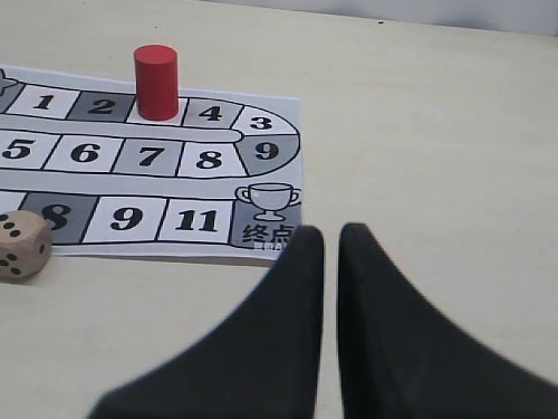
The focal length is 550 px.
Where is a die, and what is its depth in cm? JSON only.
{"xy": [16, 246], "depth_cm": 30.9}
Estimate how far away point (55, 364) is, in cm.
28.3
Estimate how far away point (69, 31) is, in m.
0.579
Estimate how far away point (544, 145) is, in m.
0.518
